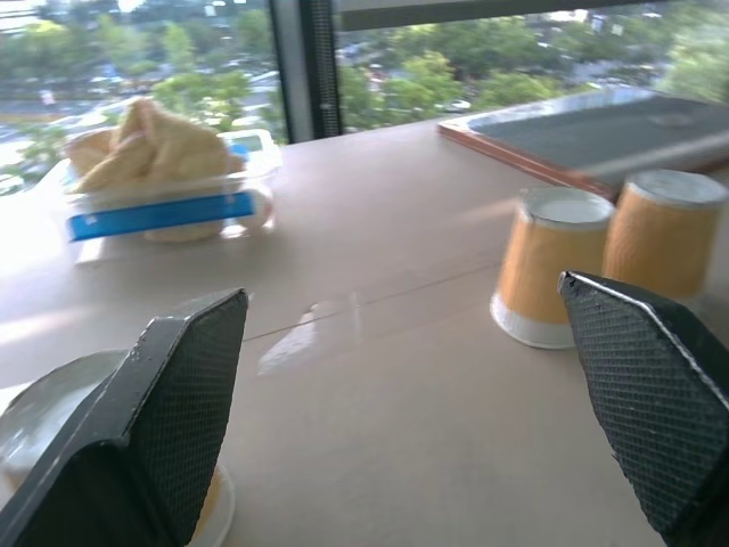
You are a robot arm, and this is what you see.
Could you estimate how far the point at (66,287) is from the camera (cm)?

Looking through the camera, the point at (66,287) is about 36.3cm away.

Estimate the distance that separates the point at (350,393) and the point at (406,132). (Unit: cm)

The straight-line distance between the point at (350,393) and the point at (406,132) is 49.6cm.

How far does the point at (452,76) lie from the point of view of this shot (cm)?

In camera coordinates, the point at (452,76) has a depth of 104.2cm.

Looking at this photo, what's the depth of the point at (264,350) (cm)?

Along the camera's viewing axis, the point at (264,350) is 29.6cm out.

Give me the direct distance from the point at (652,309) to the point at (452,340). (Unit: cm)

Between the point at (652,309) and the point at (452,340), the distance is 22.9cm.

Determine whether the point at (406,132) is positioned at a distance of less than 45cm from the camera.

No

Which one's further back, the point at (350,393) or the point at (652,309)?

Of the point at (350,393) and the point at (652,309), the one sitting further away is the point at (350,393).

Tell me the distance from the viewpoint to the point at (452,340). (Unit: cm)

Seen from the camera, the point at (452,340) lies at a depth of 29.7cm.

